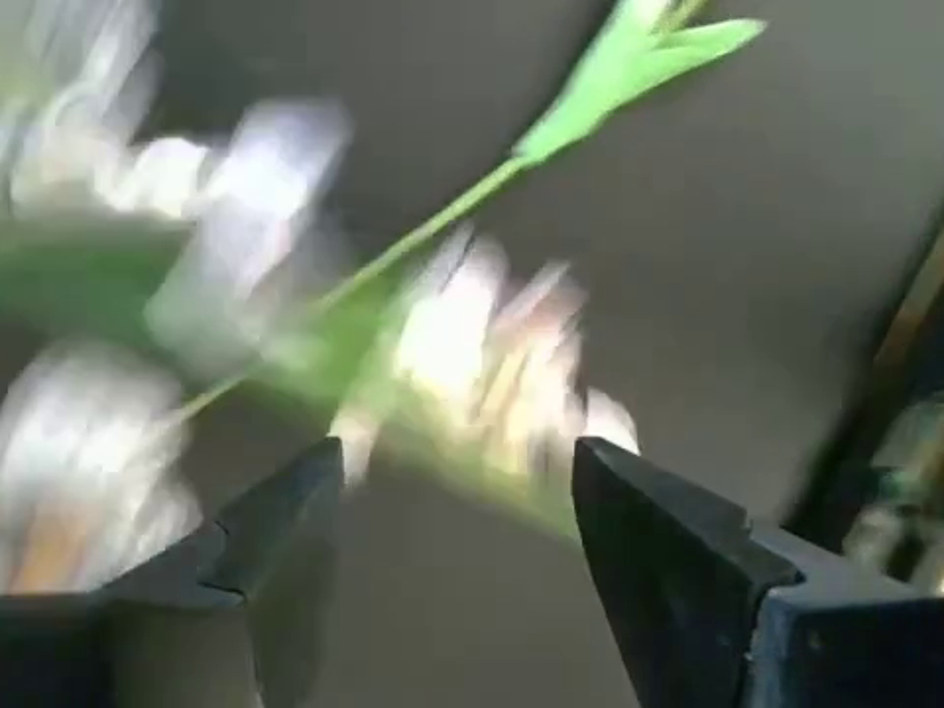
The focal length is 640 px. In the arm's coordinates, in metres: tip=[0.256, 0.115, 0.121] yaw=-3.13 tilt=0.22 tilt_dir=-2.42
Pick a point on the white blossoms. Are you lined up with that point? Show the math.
White blossoms: at (69, 433)
Where the gripper would land: (385, 328)
Gap right in the image ~ -0.111 m
Gap up in the image ~ -0.034 m
Image right, in the arm's axes = (cos(yaw), sin(yaw)) = (cos(-3.13), sin(-3.13)) = (-1.000, -0.012)
Image up, in the arm's axes = (-sin(yaw), cos(yaw)) = (0.012, -1.000)
Move = gap right * image right + gap up * image up = -0.111 * (-1.000, -0.012) + (-0.034) * (0.012, -1.000) = (0.111, 0.035) m
Goal = tip + move = (0.256, 0.115) + (0.111, 0.035) = (0.367, 0.150) m
Distance to move = sqrt(0.111**2 + 0.035**2) = 0.116 m
Lined up (within 0.02 m)? 0.116 >= 0.02, so no
